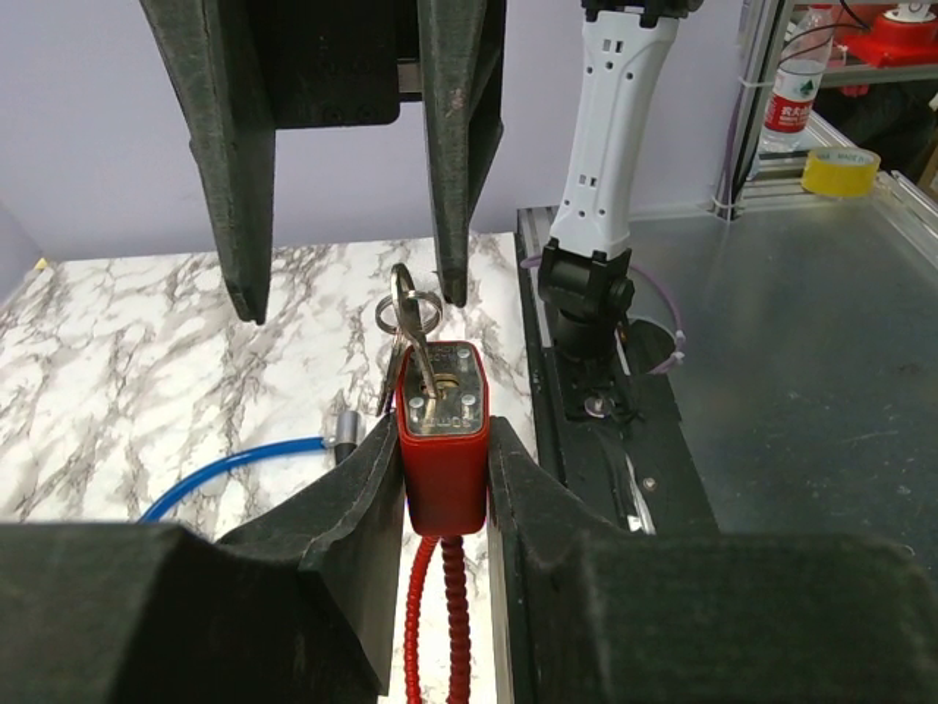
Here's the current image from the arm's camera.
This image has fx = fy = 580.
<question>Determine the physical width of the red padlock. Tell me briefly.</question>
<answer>It measures about 1.7 cm.</answer>
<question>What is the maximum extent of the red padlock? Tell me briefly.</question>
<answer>It's about 4.2 cm long.</answer>
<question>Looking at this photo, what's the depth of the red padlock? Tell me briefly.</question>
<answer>Roughly 11.2 cm.</answer>
